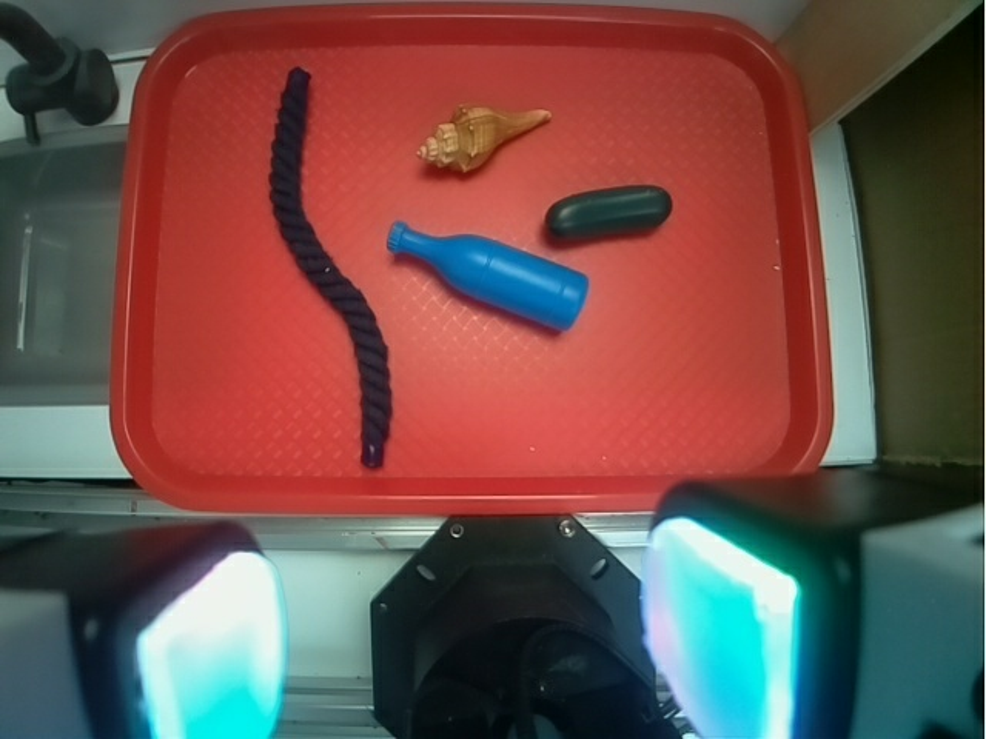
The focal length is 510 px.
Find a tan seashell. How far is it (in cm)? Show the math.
Position in the image: (478, 136)
Opposite edges: (466, 106), (495, 150)
Apparent size = √((495 − 466)² + (150 − 106)²) = 53 px
Actual size ≈ 2.8 cm
Distance = focal length × actual size ÷ apparent size = 510 × 2.8 ÷ 53 = 26.9 cm
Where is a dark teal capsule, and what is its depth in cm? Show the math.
Position in the image: (609, 213)
Opposite edges: (546, 221), (670, 204)
Apparent size = √((670 − 546)² + (221 − 204)²) = 125 px
Actual size ≈ 7.2 cm
Distance = focal length × actual size ÷ apparent size = 510 × 7.2 ÷ 125 = 29.4 cm
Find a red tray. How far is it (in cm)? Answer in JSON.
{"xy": [786, 385], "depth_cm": 29.5}
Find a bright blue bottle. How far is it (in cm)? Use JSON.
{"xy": [493, 277], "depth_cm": 27.0}
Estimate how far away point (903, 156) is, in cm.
27.0
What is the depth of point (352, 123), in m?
0.30
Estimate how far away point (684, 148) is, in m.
0.30
